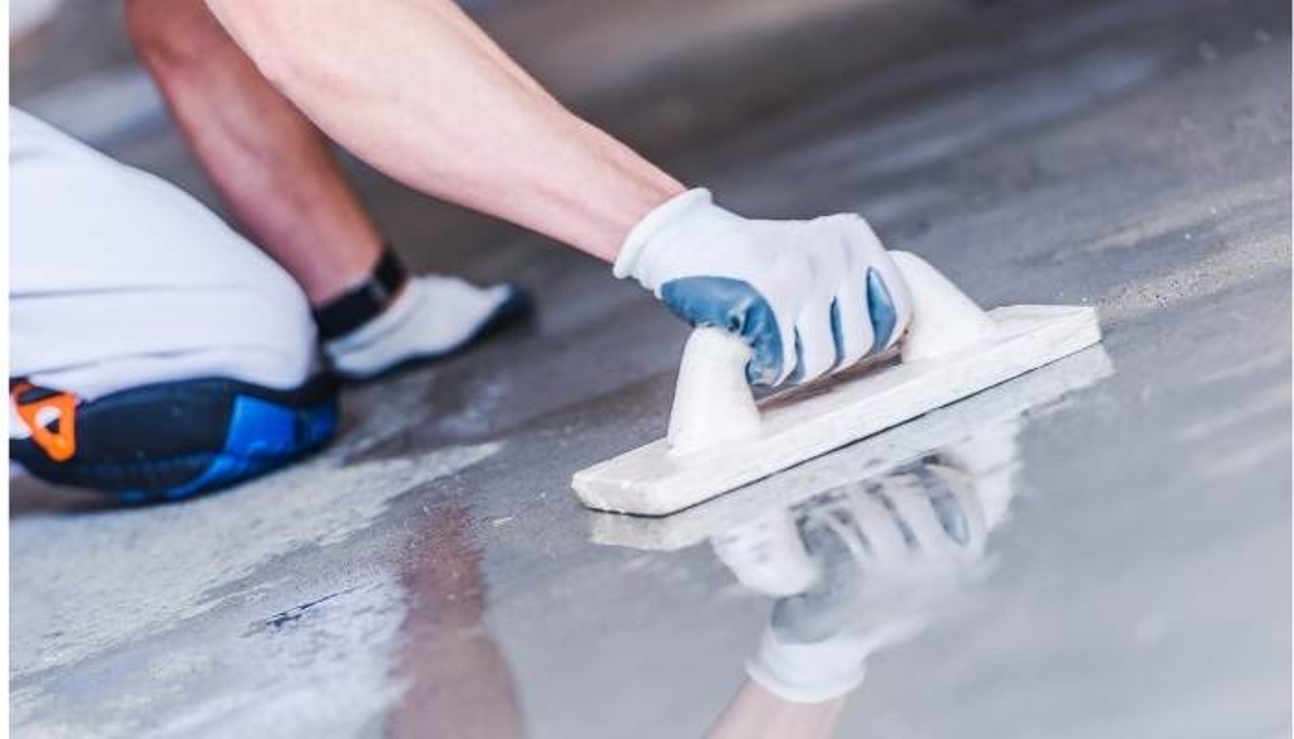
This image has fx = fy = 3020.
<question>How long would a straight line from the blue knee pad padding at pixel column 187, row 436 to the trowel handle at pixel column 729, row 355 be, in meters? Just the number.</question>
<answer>0.48</answer>
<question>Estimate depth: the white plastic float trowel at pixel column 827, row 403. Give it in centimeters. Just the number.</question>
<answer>148</answer>
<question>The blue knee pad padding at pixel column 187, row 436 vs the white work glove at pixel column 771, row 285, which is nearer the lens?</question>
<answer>white work glove</answer>
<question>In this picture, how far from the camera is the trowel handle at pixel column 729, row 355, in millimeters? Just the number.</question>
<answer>1467</answer>
